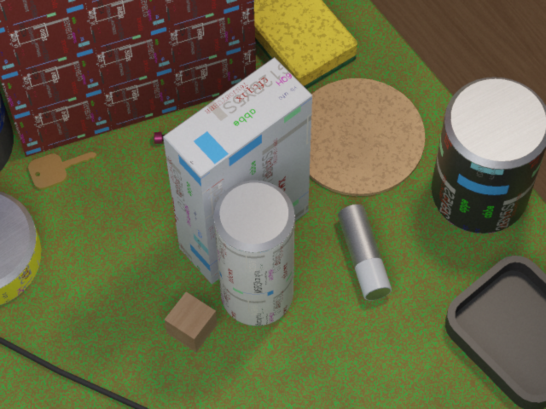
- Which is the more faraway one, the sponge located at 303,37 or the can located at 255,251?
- the sponge
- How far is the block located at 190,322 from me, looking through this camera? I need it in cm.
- 103.6 centimeters
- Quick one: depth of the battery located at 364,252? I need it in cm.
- 106.6 centimeters
